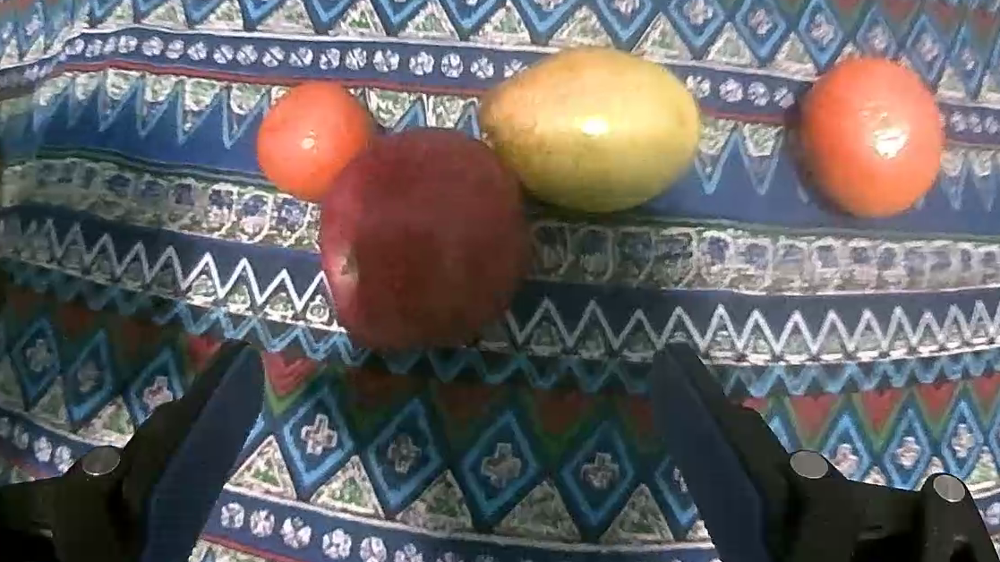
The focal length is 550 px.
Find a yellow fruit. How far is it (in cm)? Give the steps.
Pixel: (593, 127)
Edge pixels: (553, 56), (639, 203)
Size in the image = √((639 - 553)² + (203 - 56)²) = 170 px
Physical size ≈ 5.7 cm
Distance from the camera = focal length · physical size / size in the image = 550 · 5.7 / 170 = 18.4 cm
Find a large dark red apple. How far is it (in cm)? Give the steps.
Pixel: (423, 217)
Edge pixels: (414, 131), (434, 345)
Size in the image = √((434 - 414)² + (345 - 131)²) = 215 px
Physical size ≈ 6.6 cm
Distance from the camera = focal length · physical size / size in the image = 550 · 6.6 / 215 = 16.9 cm
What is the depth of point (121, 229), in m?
0.220
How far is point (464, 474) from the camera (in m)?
0.186
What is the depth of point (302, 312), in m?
0.214
